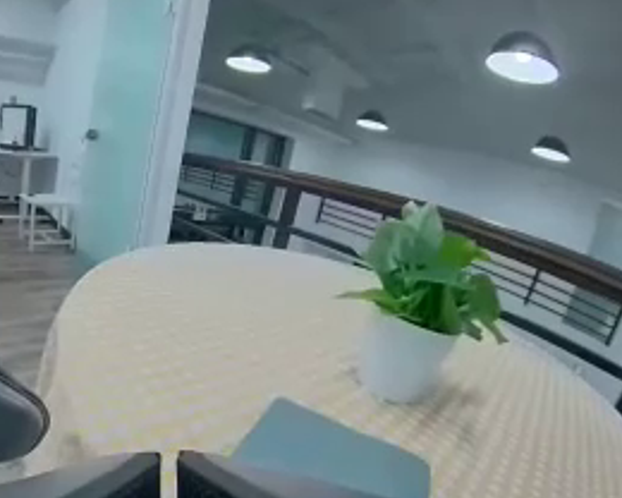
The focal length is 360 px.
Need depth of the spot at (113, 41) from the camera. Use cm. 200.7 cm
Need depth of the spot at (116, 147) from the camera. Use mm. 1996 mm
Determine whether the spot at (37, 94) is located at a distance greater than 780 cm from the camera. no
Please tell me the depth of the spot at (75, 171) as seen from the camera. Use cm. 250.5 cm
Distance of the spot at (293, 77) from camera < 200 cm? no
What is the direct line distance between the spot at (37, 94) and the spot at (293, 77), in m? 3.319 m
